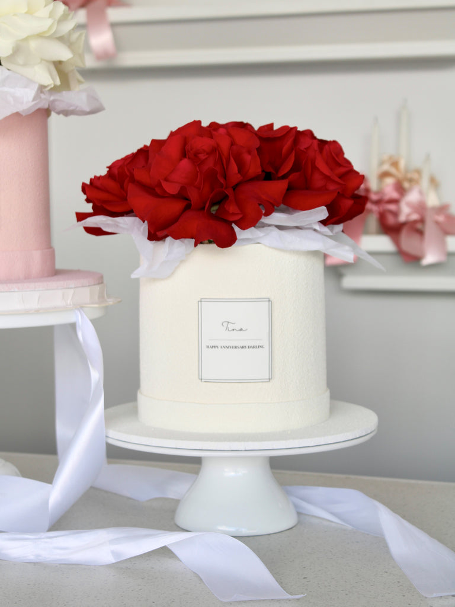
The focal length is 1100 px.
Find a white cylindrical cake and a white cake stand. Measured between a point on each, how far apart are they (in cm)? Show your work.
White cylindrical cake: pixel (234, 342), depth ~ 92.4 cm
White cake stand: pixel (239, 466), depth ~ 97.0 cm
Gap across the image ~ 11.0 cm
Depth gap = 97.0 - 92.4 = 4.6 cm
Distance = sqrt(gap across the image**2 + depth gap**2) = sqrt(11.0**2 + 4.6**2) = 11.9 cm
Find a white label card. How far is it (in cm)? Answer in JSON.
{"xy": [234, 339], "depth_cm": 92.4}
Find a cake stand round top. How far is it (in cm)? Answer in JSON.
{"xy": [274, 444], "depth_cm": 89.7}
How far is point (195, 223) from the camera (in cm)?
89.5
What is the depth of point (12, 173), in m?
0.976
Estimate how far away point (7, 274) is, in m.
0.969
